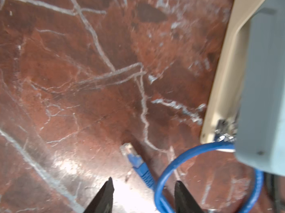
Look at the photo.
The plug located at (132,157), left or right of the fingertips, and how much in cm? Left: 0.9 cm
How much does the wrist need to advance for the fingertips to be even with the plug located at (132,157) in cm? About 3.1 cm
